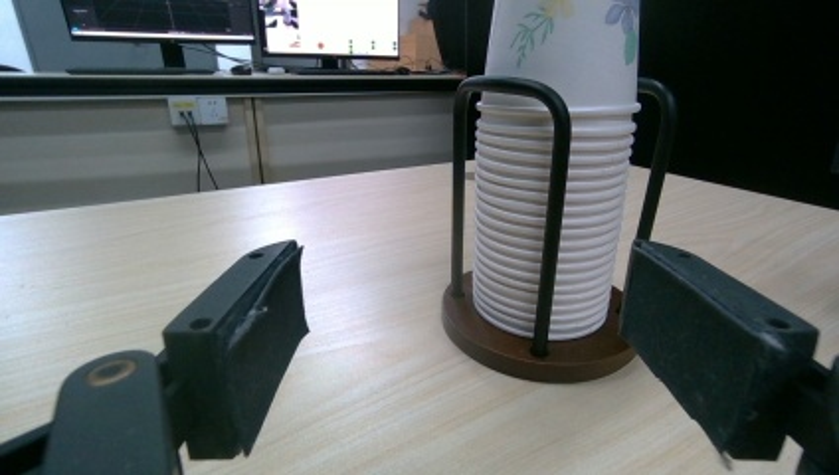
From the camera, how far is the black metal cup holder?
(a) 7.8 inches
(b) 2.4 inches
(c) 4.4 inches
(a)

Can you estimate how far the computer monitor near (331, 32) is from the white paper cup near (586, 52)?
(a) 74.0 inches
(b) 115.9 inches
(a)

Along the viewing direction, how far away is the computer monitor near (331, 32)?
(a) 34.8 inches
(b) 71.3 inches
(b)

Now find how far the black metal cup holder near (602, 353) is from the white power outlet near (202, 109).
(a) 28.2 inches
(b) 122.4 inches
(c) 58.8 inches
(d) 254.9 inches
(c)

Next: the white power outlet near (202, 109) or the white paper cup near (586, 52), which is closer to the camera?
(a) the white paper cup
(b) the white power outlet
(a)

